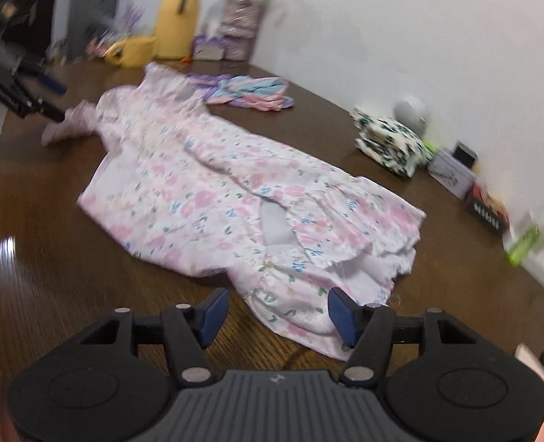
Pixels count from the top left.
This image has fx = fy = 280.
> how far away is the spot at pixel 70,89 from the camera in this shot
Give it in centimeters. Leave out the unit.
45.8
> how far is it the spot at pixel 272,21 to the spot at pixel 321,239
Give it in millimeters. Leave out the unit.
887
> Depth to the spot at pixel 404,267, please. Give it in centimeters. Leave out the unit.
27.8
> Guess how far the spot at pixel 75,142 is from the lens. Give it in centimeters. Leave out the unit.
31.4
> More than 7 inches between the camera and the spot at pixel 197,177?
Yes
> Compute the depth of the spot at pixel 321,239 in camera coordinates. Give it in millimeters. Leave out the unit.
264
